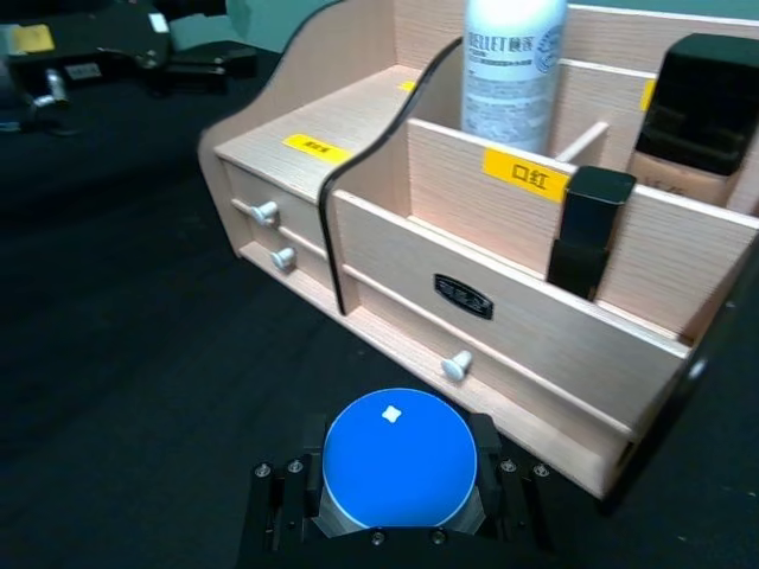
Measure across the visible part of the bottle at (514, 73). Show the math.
Physical size ≈ 4.1 cm
Edges: (464, 71), (556, 76)
Size in the image = √((556 - 464)² + (76 - 71)²) = 92 px
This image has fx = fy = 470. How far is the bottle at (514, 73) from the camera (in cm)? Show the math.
Depth = focal length × physical size / size in the image = 470 × 4.1 / 92 = 20.9 cm
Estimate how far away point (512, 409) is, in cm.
22.3
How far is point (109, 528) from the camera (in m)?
0.207
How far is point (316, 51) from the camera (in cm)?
31.2
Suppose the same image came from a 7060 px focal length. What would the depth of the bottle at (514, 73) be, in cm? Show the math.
Depth = focal length × physical size / size in the image = 7060 × 4.1 / 92 = 314.6 cm
